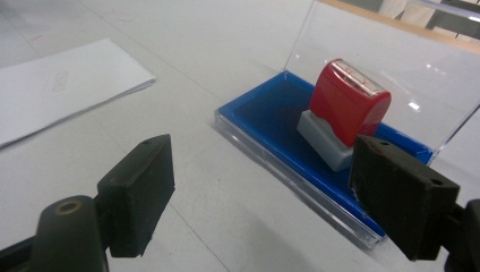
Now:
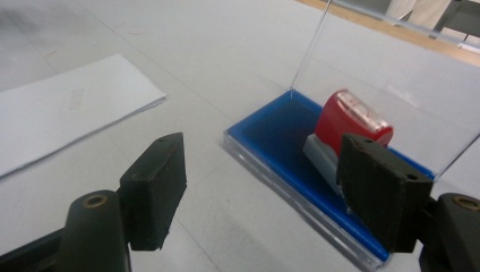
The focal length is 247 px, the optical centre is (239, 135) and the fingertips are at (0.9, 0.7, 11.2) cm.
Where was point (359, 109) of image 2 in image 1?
[354, 77]
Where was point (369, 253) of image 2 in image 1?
[368, 229]
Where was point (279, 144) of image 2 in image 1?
[272, 122]
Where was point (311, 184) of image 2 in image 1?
[306, 160]
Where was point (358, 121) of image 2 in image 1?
[354, 89]
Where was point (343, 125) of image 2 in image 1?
[338, 95]
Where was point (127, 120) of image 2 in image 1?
[114, 102]
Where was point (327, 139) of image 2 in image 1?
[322, 114]
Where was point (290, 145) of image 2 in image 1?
[283, 123]
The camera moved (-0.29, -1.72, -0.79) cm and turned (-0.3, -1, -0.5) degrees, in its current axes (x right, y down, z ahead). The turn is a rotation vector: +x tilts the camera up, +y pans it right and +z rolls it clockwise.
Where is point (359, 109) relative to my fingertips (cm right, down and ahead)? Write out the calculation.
Match in image 1: (354, 77)
Lens distortion: small
Corrected for the turn = (354, 77) rotated by (0.3, 1, 0.5) degrees = (360, 76)
Parallax in y = 76 - 109 = -33 px
Pixels from centre = 76 - 135 = -59 px
Depth = (focal length · move down - pixels from centre · move ahead) / parallax = (247 · (-1.72) - (-59) · (-0.79)) / (-33) = (-424.84 - 46.61) / (-33) = -471.45 / (-33) = 14.3 cm
Right of the camera = (x - centre x) · depth / focal length = (359 - 239) · 14.3 / 247 = 6.9 cm
Down from the camera = (y - centre y) · depth / focal length = (109 - 135) · 14.3 / 247 = -1.5 cm
From the fingertips = (right, down, depth) - fingertips = (6.9, -1.5, 14.3) - (0.9, 0.7, 11.2) = (6.0, -2.2, 3.1) cm
If I closed now, would that point be between the fingertips? no
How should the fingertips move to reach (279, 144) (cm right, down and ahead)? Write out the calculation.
Match in image 1: (272, 122)
Lens distortion: small
Corrected for the turn = (272, 122) rotated by (0.3, 1, 0.5) degrees = (277, 121)
Parallax in y = 121 - 144 = -23 px
Pixels from centre = 121 - 135 = -14 px
Depth = (focal length · move down - pixels from centre · move ahead) / parallax = (247 · (-1.72) - (-14) · (-0.79)) / (-23) = (-424.84 - 11.06) / (-23) = -435.9 / (-23) = 19.0 cm
Right of the camera = (x - centre x) · depth / focal length = (279 - 239) · 19.0 / 247 = 3.1 cm
Down from the camera = (y - centre y) · depth / focal length = (144 - 135) · 19.0 / 247 = 0.7 cm
From the fingertips = (right, down, depth) - fingertips = (3.1, 0.7, 19.0) - (0.9, 0.7, 11.2) = (2.2, 0.0, 7.8) cm
If I closed now, would that point be between the fingertips? no
